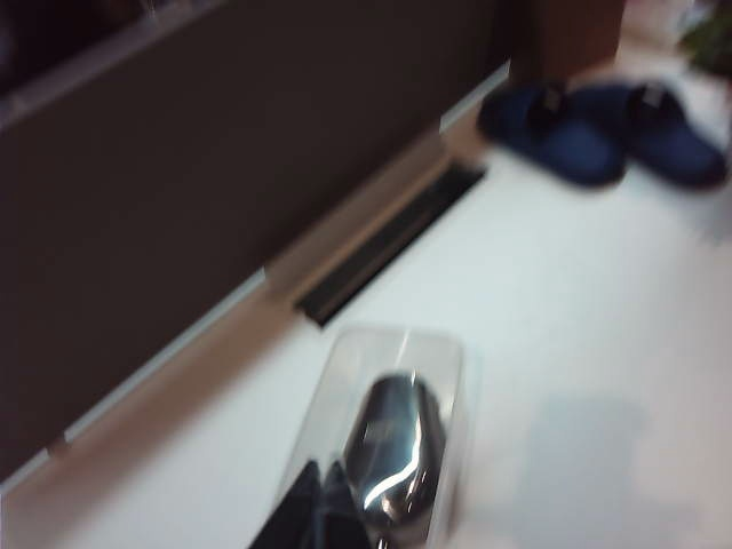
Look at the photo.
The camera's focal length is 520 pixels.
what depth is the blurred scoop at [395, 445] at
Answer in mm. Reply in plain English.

The blurred scoop at [395, 445] lies at roughly 499 mm from the camera.

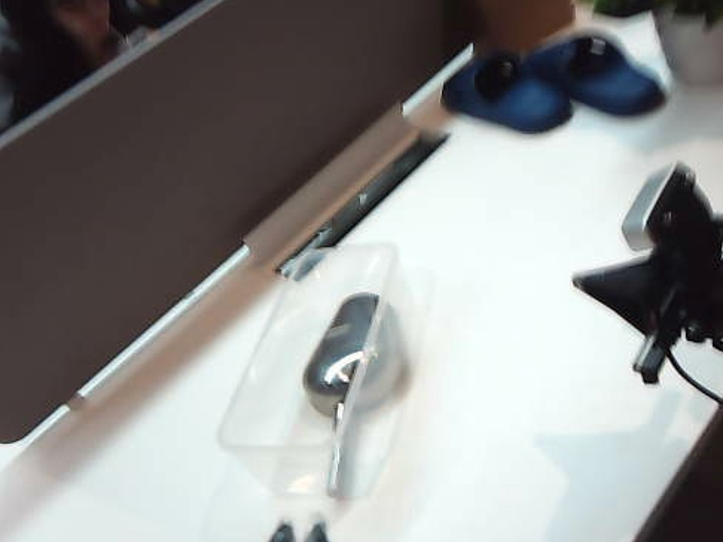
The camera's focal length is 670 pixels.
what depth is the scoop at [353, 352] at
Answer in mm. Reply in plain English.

The scoop at [353, 352] lies at roughly 754 mm from the camera.

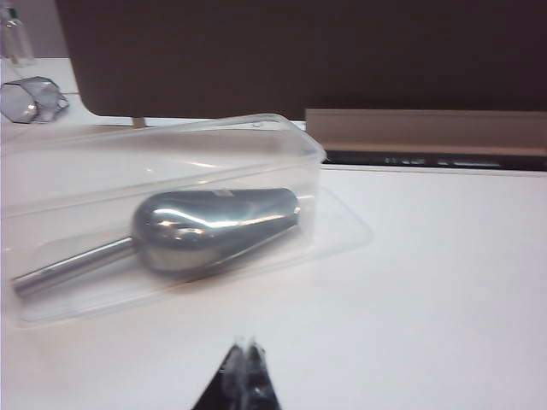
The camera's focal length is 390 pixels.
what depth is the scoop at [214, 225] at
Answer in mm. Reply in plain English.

The scoop at [214, 225] lies at roughly 354 mm from the camera.

